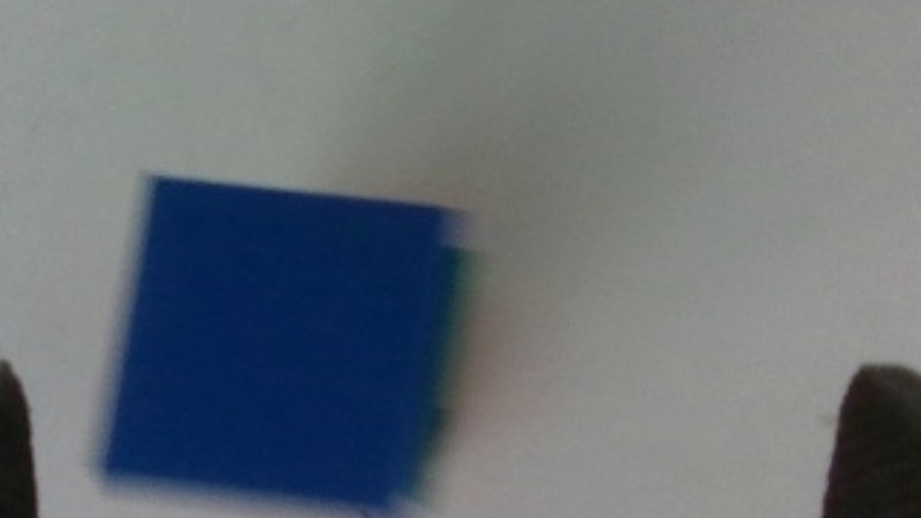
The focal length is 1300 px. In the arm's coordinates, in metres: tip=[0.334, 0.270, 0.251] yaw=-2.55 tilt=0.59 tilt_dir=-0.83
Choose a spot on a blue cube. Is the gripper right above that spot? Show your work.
Blue cube: pixel (283, 338)
Where the gripper would land: (462, 440)
Error right in the image ≈ -0.029 m
Error up in the image ≈ 0.018 m
Image right, in the arm's axes = (cos(yaw), sin(yaw)) = (cos(-2.55), sin(-2.55)) = (-0.830, -0.558)
Image up, in the arm's axes = (-sin(yaw), cos(yaw)) = (0.558, -0.830)
Move = error right × image right + error up × image up = -0.029 × (-0.830, -0.558) + 0.018 × (0.558, -0.830) = (0.034, 0.001) m
Goal = tip + move = (0.334, 0.270) + (0.034, 0.001) = (0.368, 0.271) m
Distance to move = √(0.034² + 0.001²) = 0.034 m
Lined up (within 0.02 m)? 0.034 ≥ 0.02, so no
